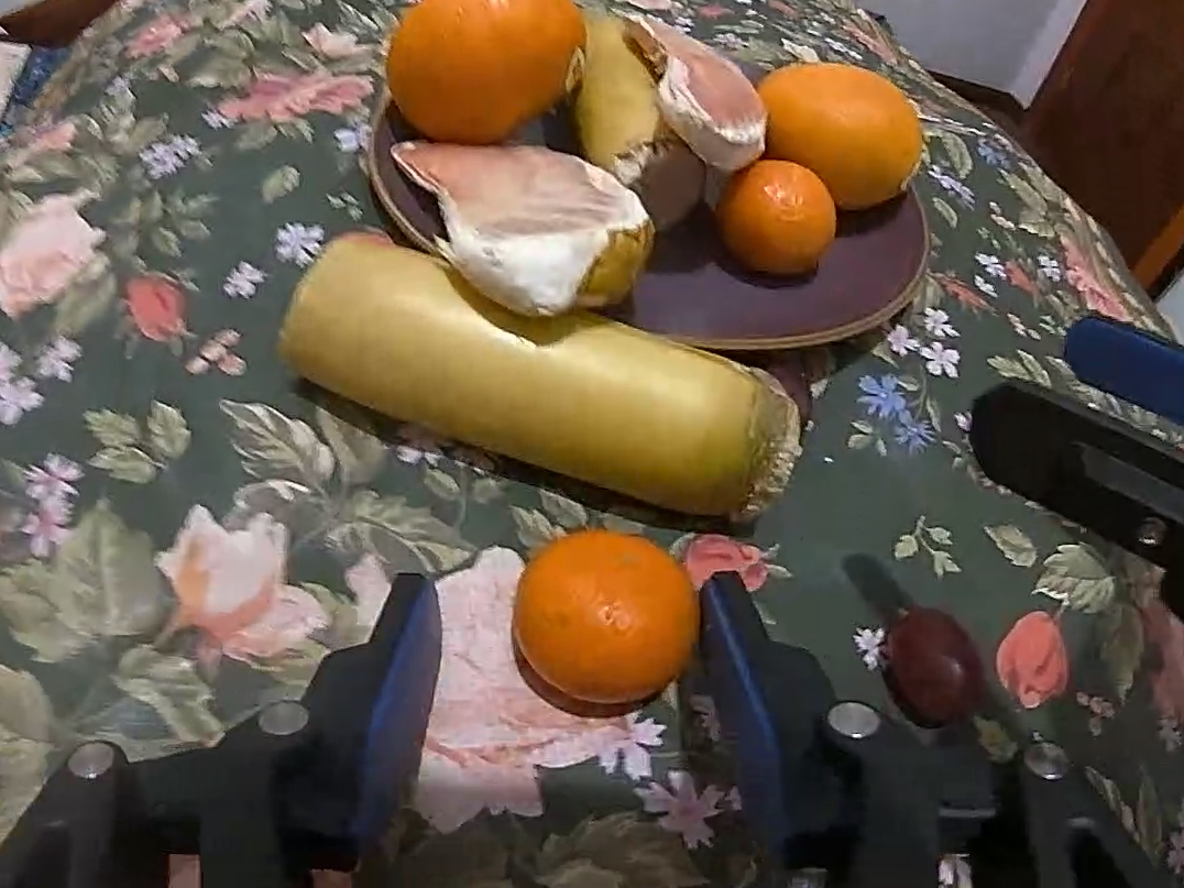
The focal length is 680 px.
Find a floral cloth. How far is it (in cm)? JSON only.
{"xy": [41, 501], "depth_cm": 11.3}
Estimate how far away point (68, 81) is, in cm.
32.6
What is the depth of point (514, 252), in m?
0.130
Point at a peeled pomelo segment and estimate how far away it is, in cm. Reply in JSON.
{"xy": [713, 109], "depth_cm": 16.0}
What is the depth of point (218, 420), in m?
0.141
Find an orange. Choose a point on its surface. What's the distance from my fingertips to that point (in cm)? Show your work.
Where the fingertips would meet: pixel (570, 597), depth ≈ 13.1 cm
Orange: pixel (603, 605), depth ≈ 10.7 cm
Forward = object depth - fingertip depth = 10.7 - 13.1 = -2.4 cm
Right of the fingertips ≈ 0.5 cm
Down from the fingertips ≈ -0.5 cm
Distance = √(forward² + right² + down²) = √((-2.4)² + 0.5² + (-0.5)²) = 2.5 cm
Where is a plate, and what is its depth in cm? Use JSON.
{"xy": [694, 297], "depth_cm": 19.1}
